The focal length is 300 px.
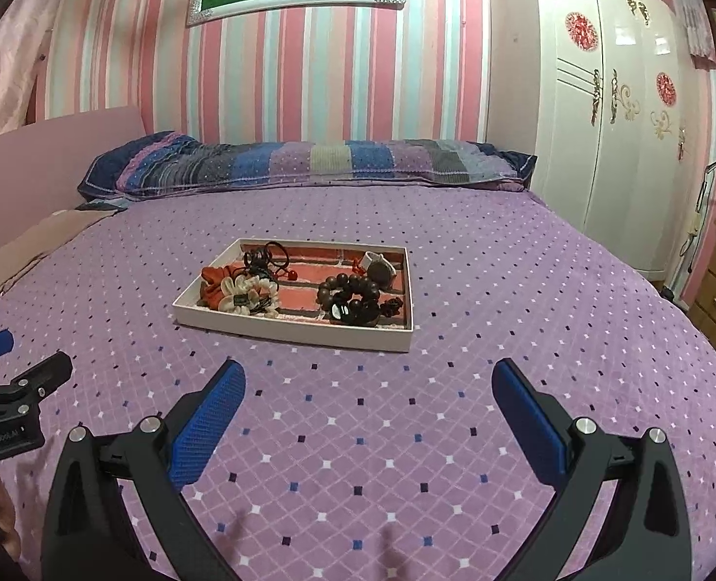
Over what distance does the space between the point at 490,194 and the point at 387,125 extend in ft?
2.77

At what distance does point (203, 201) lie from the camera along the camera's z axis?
3.201ft

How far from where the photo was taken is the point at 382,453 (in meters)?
0.24

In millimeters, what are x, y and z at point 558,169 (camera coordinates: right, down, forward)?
(930, -556, 1087)

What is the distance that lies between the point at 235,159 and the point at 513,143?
1.33 m

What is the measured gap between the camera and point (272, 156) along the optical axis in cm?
110.6

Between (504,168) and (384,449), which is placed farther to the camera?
(504,168)

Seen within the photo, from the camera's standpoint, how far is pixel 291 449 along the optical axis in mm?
240

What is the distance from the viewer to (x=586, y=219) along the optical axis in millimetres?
1198

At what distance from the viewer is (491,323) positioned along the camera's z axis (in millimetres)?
402

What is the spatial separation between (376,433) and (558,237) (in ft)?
2.53

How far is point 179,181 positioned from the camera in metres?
1.08

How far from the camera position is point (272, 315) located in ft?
1.33

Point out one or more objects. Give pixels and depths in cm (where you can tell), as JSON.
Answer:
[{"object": "shallow white tray", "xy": [288, 334], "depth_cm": 36.6}, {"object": "cream scrunchie", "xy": [249, 295], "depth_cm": 40.3}, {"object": "bed", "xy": [512, 285], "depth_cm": 49.0}, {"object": "orange scrunchie", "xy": [210, 280], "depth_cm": 41.7}, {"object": "white wardrobe", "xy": [609, 115]}, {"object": "striped pillow", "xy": [308, 166], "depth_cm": 109.5}]

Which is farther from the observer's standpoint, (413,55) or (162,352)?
(413,55)

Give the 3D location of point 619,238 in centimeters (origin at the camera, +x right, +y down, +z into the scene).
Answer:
(151.6, -28.3, 123.2)

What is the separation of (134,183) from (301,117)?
1.01 meters

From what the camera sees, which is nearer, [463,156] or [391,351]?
[391,351]
